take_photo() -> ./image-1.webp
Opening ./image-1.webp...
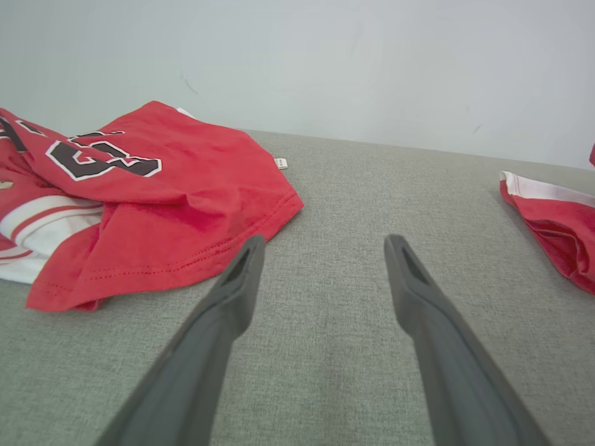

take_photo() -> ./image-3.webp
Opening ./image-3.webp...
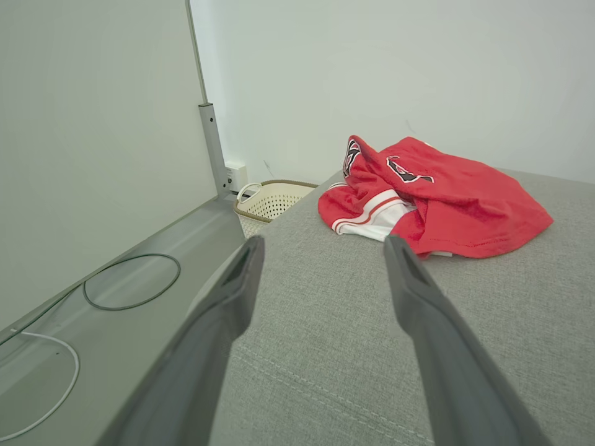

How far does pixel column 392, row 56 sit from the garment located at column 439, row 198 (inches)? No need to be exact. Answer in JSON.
{"result_in": 19}
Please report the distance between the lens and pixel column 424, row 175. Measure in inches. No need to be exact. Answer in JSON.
{"result_in": 15}
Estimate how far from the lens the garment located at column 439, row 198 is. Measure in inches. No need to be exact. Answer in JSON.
{"result_in": 12}
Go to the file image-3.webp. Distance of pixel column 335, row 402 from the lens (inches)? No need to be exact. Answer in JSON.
{"result_in": 8}
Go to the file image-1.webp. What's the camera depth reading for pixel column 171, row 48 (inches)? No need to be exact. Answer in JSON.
{"result_in": 21}
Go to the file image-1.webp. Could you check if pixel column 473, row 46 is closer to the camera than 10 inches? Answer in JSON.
{"result": false}
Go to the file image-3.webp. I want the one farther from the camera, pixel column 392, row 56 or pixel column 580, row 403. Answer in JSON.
{"result": "pixel column 392, row 56"}
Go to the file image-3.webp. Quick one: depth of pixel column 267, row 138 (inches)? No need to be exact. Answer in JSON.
{"result_in": 36}
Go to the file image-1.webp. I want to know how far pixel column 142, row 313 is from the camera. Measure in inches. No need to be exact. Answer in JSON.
{"result_in": 7}
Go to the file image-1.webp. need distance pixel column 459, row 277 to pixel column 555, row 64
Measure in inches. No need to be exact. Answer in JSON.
{"result_in": 21}
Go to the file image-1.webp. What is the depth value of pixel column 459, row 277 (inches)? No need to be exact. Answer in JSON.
{"result_in": 8}
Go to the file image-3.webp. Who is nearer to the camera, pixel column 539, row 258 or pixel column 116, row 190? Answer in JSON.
{"result": "pixel column 539, row 258"}
